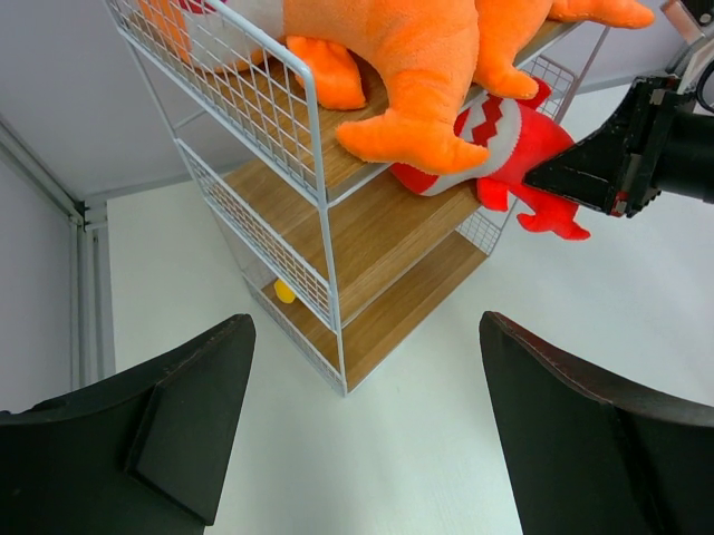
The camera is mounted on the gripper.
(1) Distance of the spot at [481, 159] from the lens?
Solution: Approx. 19.5 cm.
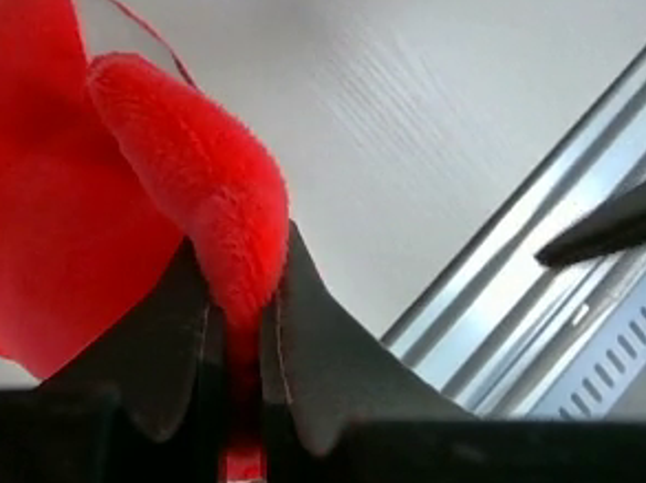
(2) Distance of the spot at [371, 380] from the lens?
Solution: Approx. 8.3 cm.
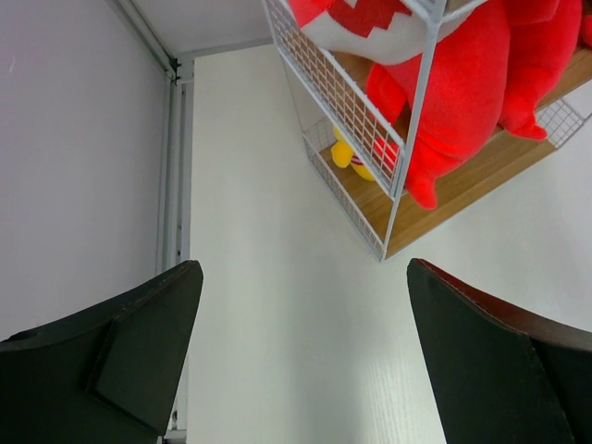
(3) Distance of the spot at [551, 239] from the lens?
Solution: Approx. 47.8 cm.
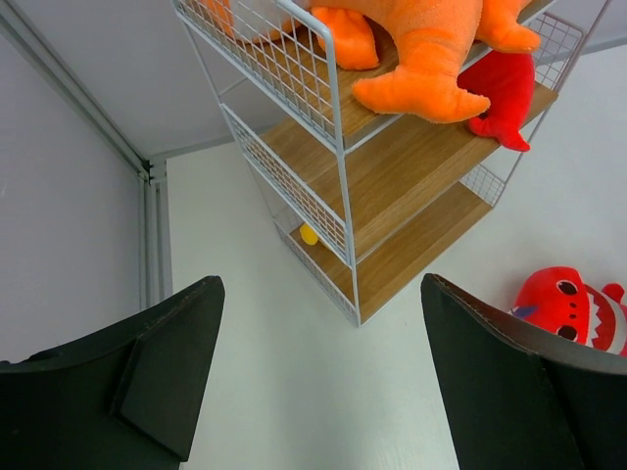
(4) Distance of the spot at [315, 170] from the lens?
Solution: Approx. 40.8 cm.
